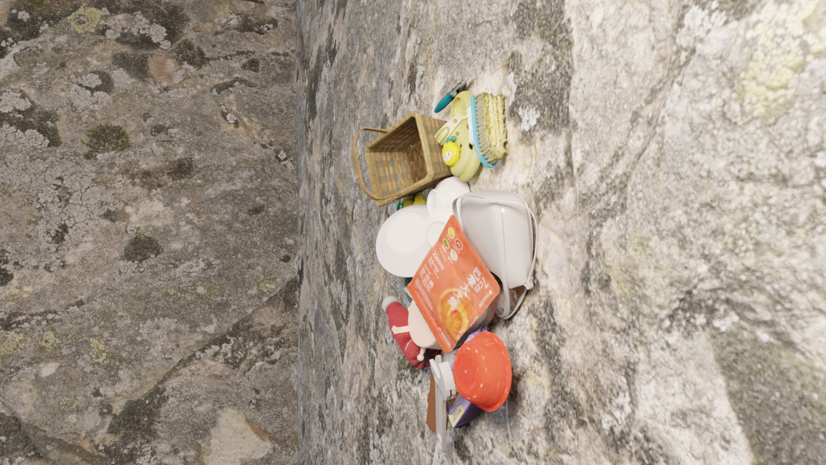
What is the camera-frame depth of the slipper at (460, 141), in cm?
116.2
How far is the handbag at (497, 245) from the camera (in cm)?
99.4
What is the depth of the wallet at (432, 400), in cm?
127.9
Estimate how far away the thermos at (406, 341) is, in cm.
137.9
